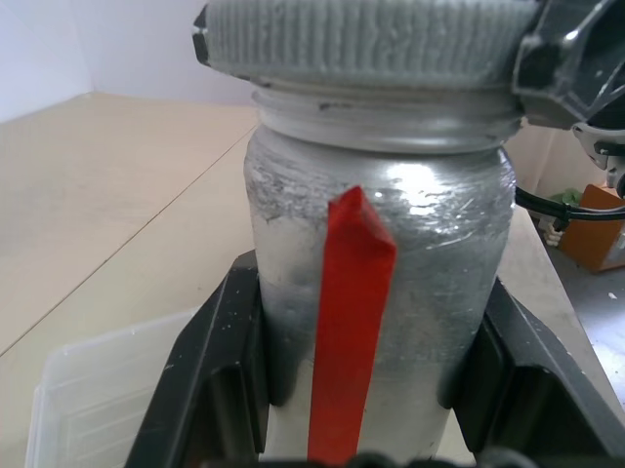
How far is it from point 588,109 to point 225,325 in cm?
6.4

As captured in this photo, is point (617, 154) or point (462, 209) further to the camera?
point (617, 154)

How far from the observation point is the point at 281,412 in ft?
0.25

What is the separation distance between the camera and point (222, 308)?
0.07m

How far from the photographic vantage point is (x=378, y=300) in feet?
0.18

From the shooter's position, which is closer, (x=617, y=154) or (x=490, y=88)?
(x=490, y=88)

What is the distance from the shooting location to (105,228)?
1.213ft

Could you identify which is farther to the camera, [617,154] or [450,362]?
[617,154]

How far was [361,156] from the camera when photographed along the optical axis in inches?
2.14

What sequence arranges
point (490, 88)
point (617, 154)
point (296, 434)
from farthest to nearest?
point (617, 154), point (296, 434), point (490, 88)

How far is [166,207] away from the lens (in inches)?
16.04

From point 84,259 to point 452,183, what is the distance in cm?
35.3

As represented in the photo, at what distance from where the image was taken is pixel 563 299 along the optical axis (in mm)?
299

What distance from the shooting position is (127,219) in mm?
384

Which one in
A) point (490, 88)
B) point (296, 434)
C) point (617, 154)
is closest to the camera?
point (490, 88)

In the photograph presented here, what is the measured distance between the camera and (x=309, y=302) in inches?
2.38

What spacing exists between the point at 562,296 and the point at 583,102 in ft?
1.00

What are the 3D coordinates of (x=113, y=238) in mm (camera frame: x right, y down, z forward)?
(-186, 3, 357)

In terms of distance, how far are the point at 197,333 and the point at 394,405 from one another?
0.118 feet

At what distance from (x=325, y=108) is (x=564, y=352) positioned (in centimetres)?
5.5

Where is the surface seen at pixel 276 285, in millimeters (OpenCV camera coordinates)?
(-6, 8, 63)

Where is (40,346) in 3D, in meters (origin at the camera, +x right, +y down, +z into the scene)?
(-0.184, 0.076, 0.256)

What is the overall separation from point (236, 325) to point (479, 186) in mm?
44
